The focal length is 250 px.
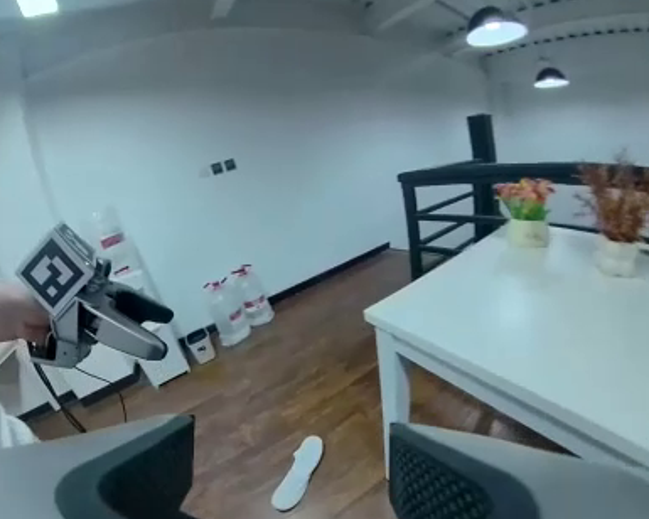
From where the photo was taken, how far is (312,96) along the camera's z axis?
2.620m

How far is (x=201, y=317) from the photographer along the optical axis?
87.39 inches

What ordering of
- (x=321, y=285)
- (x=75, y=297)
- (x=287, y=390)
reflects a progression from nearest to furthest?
(x=75, y=297) < (x=287, y=390) < (x=321, y=285)

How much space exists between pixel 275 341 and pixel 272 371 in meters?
0.372

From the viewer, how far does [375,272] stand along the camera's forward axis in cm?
288.2

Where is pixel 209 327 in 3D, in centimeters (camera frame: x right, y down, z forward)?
(-113.0, 66.0, 227.7)

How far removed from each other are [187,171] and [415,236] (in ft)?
6.370

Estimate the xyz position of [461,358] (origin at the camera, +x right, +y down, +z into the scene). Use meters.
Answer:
(0.231, 0.156, 0.381)

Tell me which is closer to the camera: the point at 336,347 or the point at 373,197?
the point at 336,347

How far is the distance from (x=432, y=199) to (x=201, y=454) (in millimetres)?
3840

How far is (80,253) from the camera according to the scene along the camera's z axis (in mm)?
198

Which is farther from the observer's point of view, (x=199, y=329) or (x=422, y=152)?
(x=422, y=152)

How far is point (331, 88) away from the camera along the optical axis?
2729 millimetres

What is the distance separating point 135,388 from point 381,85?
14.383ft

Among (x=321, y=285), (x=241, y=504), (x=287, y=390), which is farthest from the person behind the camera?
(x=321, y=285)

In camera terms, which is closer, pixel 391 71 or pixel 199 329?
pixel 199 329

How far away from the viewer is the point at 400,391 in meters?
0.607

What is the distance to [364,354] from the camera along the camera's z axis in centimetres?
160.0

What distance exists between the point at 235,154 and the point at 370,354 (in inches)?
82.64

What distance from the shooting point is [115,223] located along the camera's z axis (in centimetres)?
146.6

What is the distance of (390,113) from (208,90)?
227.5cm

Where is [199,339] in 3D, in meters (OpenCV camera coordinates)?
(-1.018, 0.641, 1.844)

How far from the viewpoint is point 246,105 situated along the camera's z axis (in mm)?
2268
